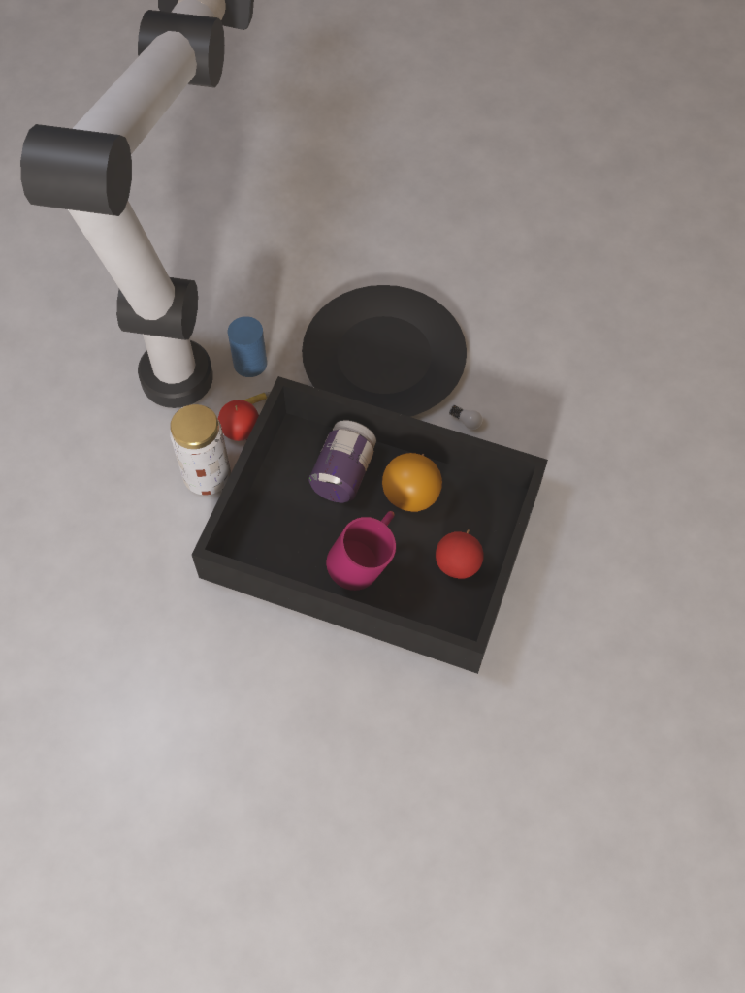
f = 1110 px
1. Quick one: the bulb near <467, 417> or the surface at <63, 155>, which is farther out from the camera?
I'd go with the bulb near <467, 417>.
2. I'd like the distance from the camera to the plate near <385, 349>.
I'd estimate 1.69 m.
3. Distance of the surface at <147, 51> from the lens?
I'd estimate 1.32 m.
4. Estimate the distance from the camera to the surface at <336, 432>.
Around 1.55 m.
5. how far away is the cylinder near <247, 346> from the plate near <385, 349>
0.22 m
